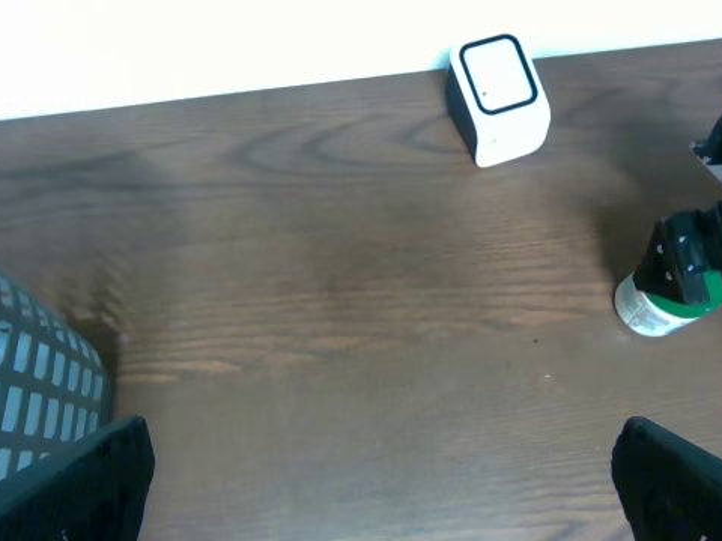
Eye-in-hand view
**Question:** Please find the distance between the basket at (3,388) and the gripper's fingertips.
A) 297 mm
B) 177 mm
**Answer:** A

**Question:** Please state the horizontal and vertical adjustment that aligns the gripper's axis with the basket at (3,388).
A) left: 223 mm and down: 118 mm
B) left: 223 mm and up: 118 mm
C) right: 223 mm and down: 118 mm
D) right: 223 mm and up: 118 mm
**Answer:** A

